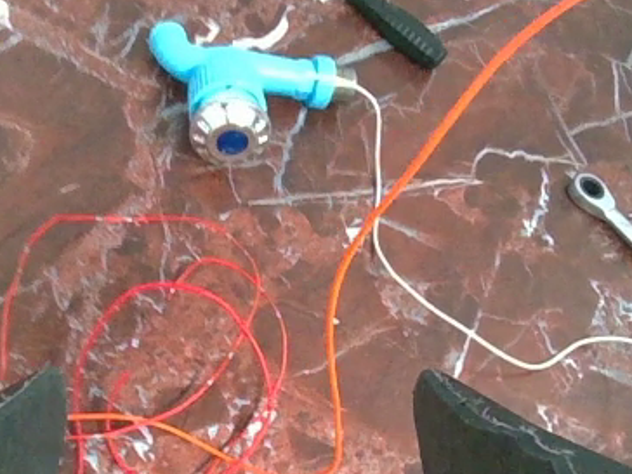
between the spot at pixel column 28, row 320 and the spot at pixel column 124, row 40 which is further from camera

The spot at pixel column 124, row 40

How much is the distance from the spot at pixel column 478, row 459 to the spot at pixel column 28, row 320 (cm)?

20.7 centimetres

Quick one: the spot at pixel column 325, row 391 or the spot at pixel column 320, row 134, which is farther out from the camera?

The spot at pixel column 320, row 134

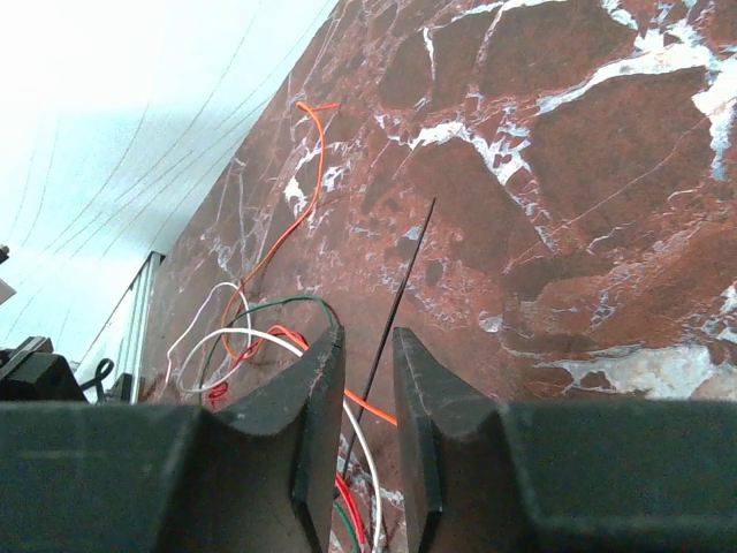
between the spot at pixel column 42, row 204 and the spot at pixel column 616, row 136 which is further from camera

The spot at pixel column 42, row 204

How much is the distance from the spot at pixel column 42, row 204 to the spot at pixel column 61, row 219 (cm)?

2.8 centimetres

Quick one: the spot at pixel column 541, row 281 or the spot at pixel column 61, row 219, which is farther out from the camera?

The spot at pixel column 61, row 219

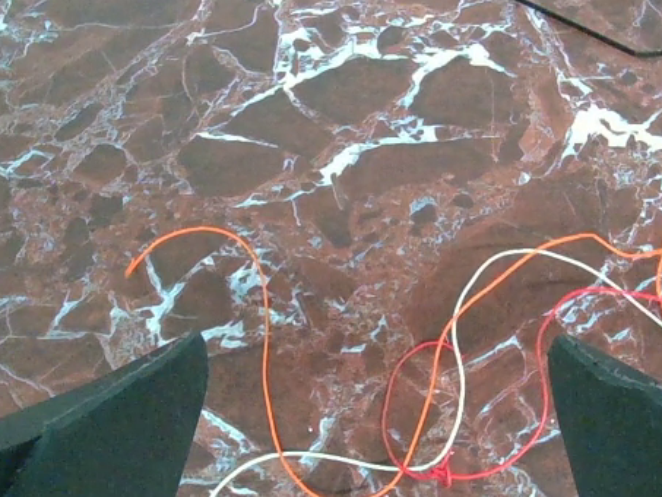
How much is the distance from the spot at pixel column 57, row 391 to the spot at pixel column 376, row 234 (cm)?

20.7 centimetres

